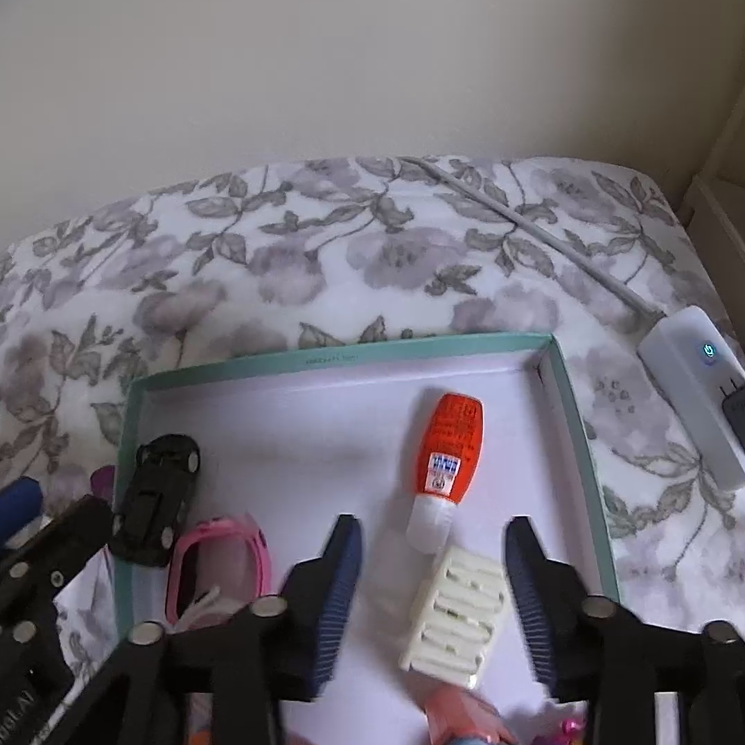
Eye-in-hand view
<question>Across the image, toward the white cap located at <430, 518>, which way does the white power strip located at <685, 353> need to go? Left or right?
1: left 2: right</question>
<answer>1</answer>
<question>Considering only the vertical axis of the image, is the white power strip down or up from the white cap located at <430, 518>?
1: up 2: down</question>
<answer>1</answer>
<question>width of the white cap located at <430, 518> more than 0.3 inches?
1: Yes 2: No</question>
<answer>1</answer>
